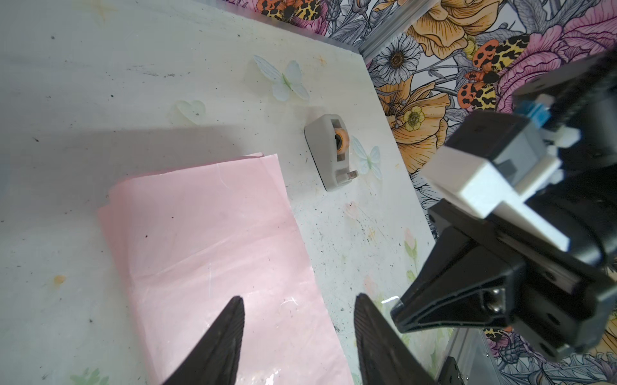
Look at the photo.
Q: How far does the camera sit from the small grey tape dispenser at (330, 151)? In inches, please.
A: That's 14.1 in.
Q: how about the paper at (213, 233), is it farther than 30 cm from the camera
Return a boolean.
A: False
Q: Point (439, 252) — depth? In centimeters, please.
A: I'd say 16.5 cm.
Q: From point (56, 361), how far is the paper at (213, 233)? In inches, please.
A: Approximately 5.5 in.
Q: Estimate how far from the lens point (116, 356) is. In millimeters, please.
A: Looks like 177 mm.
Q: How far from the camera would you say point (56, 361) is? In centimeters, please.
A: The depth is 15.9 cm.
